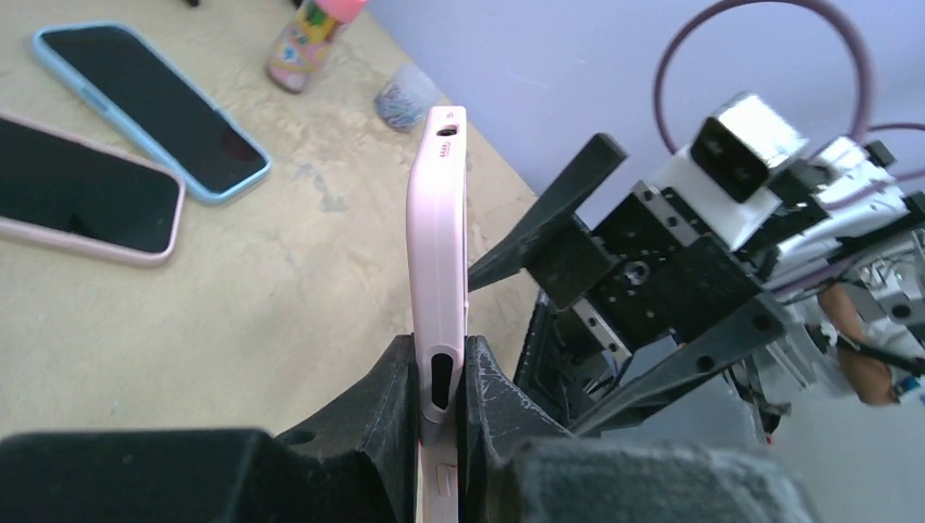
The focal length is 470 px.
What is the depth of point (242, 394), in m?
0.287
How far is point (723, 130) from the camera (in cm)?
21.8
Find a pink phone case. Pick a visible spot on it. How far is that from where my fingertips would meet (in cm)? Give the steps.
Where the fingertips would meet: pixel (444, 345), depth ≈ 14.8 cm
Pink phone case: pixel (437, 229), depth ≈ 10.1 cm
Forward = object depth − fingertip depth = 10.1 − 14.8 = -4.7 cm
Right of the fingertips ≈ 0.1 cm
Down from the fingertips ≈ -3.3 cm
Straight-line distance = √(forward² + right² + down²) = √((-4.7)² + 0.1² + (-3.3)²) = 5.7 cm
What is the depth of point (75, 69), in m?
0.304
